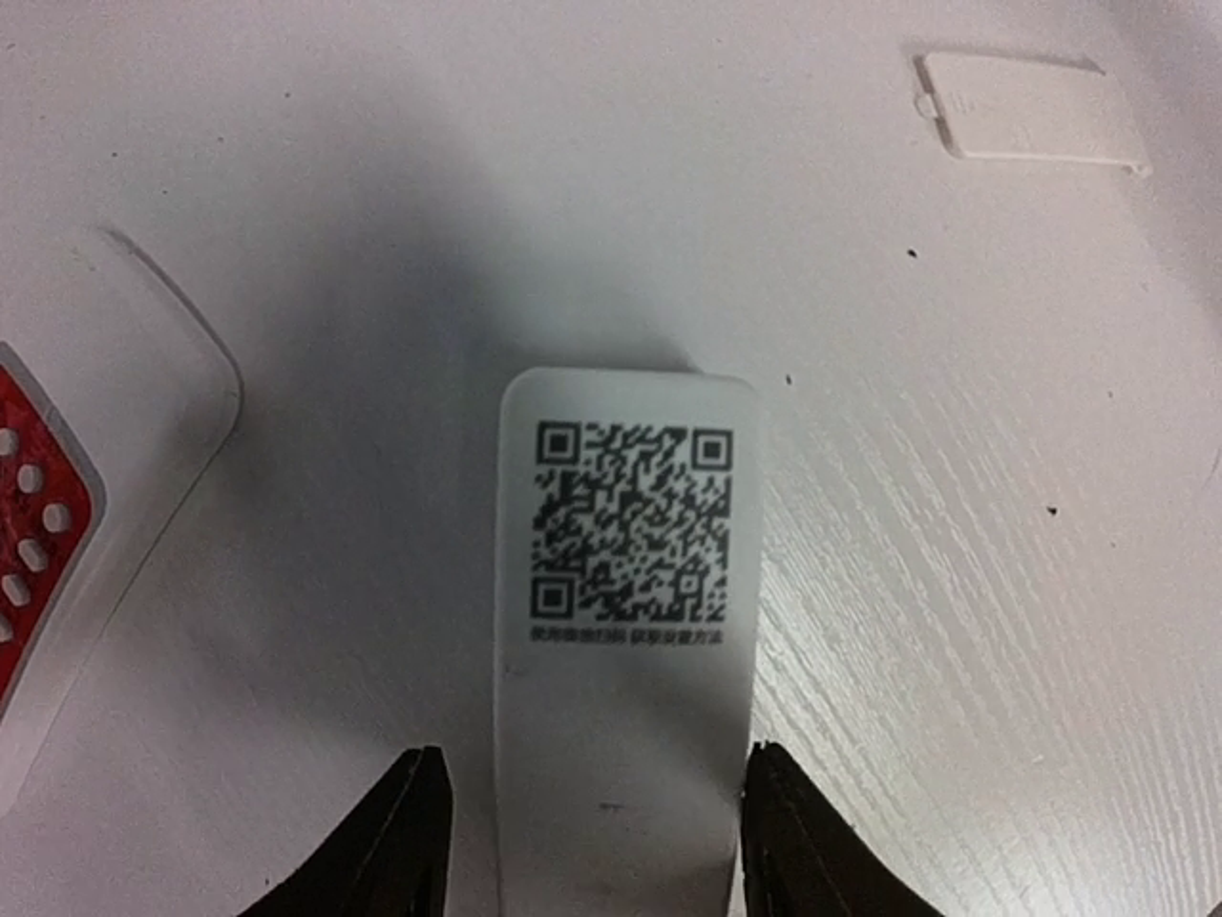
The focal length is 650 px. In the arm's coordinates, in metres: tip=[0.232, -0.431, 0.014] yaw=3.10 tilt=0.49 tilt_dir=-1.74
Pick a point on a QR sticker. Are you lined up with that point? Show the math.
QR sticker: pixel (631, 549)
Spot straight below the gripper: (591, 783)
Gap right in the image ≈ 0.004 m
Gap up in the image ≈ 0.039 m
Image right, in the arm's axes = (cos(yaw), sin(yaw)) = (cos(3.10), sin(3.10)) = (-0.999, 0.042)
Image up, in the arm's axes = (-sin(yaw), cos(yaw)) = (-0.042, -0.999)
Move = gap right × image right + gap up × image up = 0.004 × (-0.999, 0.042) + 0.039 × (-0.042, -0.999) = (-0.006, -0.039) m
New position = tip + move = (0.232, -0.431) + (-0.006, -0.039) = (0.226, -0.470) m
Length of the move = √((-0.006)² + (-0.039)²) = 0.039 m
Lined up (within 0.02 m)? 0.039 ≥ 0.02, so no
